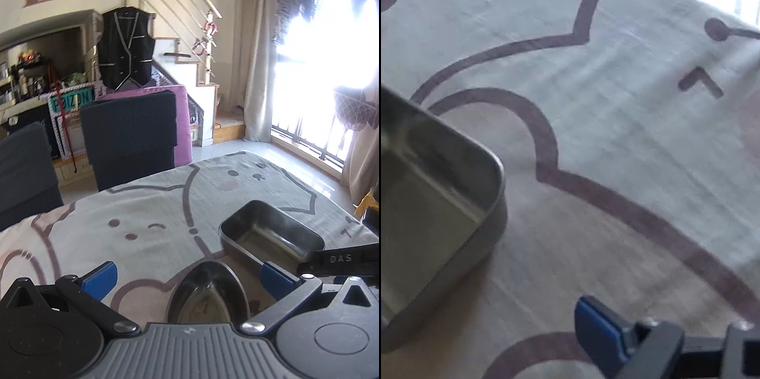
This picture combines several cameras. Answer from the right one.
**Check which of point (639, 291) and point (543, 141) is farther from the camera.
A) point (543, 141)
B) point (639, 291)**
A

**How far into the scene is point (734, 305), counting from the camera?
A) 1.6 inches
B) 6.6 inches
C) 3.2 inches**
B

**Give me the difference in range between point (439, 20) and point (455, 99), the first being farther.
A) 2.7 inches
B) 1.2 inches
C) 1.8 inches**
C

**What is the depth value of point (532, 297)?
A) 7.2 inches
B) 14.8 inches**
A

